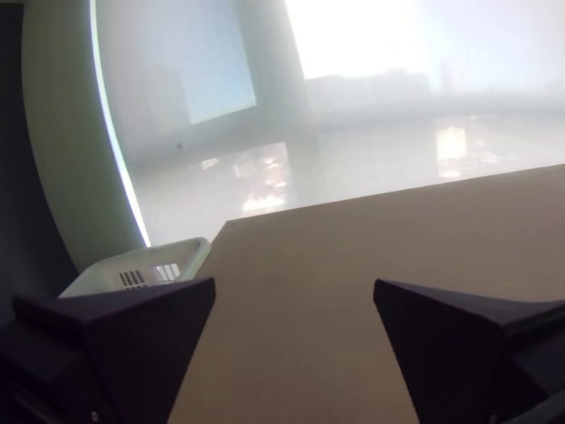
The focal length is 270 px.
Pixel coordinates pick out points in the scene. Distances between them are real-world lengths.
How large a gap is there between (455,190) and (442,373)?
46.9 centimetres

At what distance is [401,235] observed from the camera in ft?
1.120

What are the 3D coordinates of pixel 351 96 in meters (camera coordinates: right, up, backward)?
(0.163, 0.275, -0.590)

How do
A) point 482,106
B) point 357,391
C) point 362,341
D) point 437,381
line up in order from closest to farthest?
1. point 437,381
2. point 357,391
3. point 362,341
4. point 482,106

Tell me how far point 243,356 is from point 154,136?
2.189 ft

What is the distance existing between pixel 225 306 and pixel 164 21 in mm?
736

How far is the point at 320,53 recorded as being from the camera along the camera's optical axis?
1.836ft

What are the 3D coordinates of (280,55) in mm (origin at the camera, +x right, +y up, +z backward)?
(-8, 376, -572)

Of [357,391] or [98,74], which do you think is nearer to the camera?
[357,391]

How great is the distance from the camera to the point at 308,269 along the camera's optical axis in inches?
12.75

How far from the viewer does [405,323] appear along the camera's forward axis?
79 mm

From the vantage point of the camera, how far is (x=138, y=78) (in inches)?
24.77

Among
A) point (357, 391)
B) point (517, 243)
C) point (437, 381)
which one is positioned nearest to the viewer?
point (437, 381)

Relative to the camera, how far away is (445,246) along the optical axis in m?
0.291

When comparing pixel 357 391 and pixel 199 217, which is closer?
pixel 357 391

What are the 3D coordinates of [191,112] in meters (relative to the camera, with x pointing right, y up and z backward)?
(-0.242, 0.261, -0.651)

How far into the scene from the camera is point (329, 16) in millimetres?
519

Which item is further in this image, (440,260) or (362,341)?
(440,260)

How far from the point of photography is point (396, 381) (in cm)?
15.8

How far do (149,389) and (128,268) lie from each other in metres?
0.610

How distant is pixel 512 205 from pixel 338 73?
1.547ft

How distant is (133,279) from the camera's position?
0.570 metres

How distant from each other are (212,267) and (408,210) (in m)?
0.318
